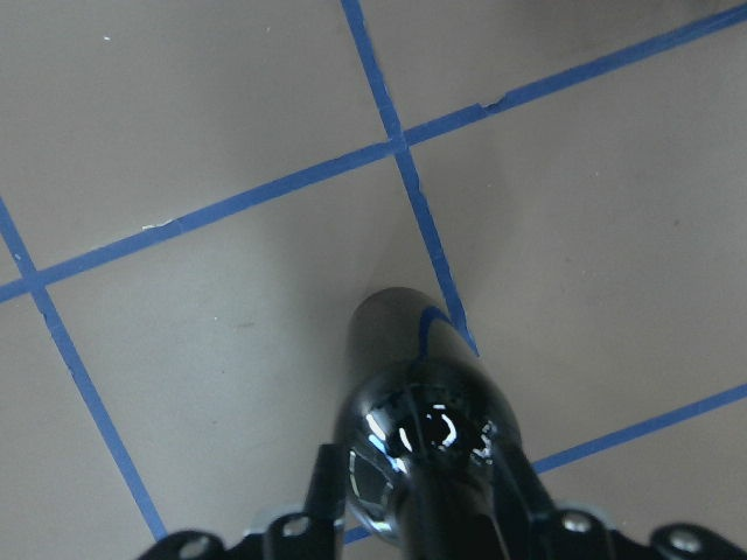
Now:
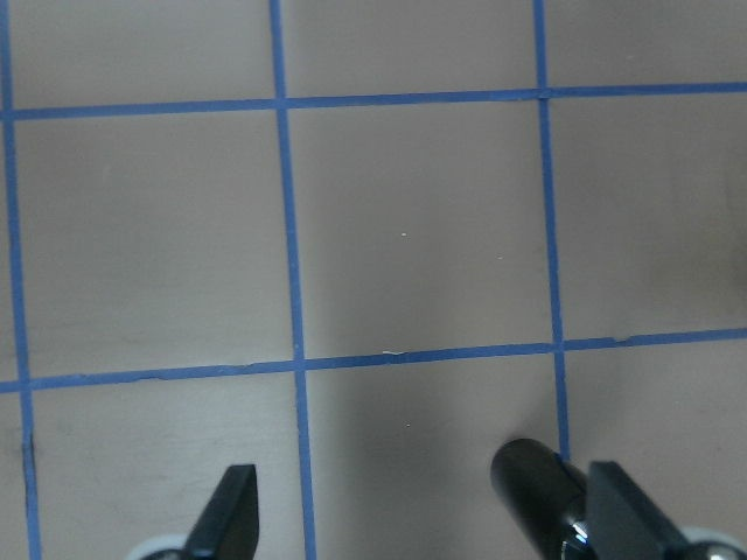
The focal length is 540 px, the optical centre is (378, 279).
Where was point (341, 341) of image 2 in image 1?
[77, 230]
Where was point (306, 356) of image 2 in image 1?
[37, 267]
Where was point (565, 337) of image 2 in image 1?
[405, 126]
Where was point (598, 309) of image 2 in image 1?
[442, 67]
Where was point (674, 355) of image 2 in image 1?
[578, 103]
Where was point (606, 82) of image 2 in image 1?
out of view
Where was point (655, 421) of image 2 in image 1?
[571, 210]
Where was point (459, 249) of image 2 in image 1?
[198, 36]
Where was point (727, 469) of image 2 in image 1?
[694, 248]
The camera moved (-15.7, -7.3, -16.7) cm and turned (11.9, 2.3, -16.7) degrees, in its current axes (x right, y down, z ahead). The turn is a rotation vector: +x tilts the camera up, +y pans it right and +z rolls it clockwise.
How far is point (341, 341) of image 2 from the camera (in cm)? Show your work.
Same point in image 1: (77, 230)
Lens distortion: small
With the camera's turn undone = (77, 230) rotated by (-11.9, -2.3, 16.7) degrees = (64, 252)
Disparity in x = 64 - 341 = -277 px
Pixels from centre = 64 - 378 = -314 px
Depth = (focal length × move right - pixels from centre × move ahead) / disparity = (540 × (-15.7) - (-314) × (-16.7)) / (-277) = (-8478 - 5243.8) / (-277) = -13721.8 / (-277) = 49.5 cm
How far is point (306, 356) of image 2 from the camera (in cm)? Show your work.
Same point in image 1: (37, 267)
Lens distortion: small
With the camera's turn undone = (37, 267) rotated by (-11.9, -2.3, 16.7) degrees = (9, 276)
Disparity in x = 9 - 306 = -297 px
Pixels from centre = 9 - 378 = -369 px
Depth = (focal length × move right - pixels from centre × move ahead) / disparity = (540 × (-15.7) - (-369) × (-16.7)) / (-297) = (-8478 - 6162.3) / (-297) = -14640.3 / (-297) = 49.3 cm
